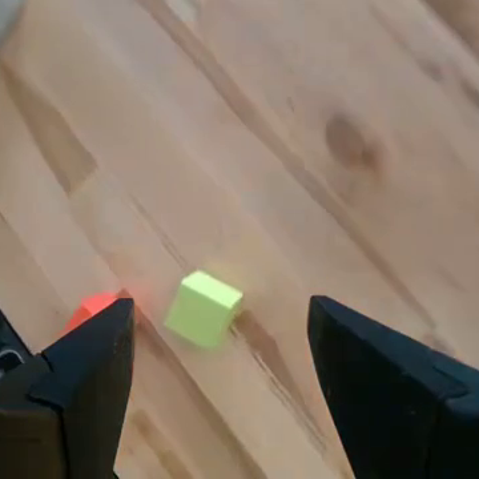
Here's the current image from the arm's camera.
**Question:** Check whether the width of the yellow-green cube is under 3 inches.
[1] Yes
[2] No
**Answer:** [1]

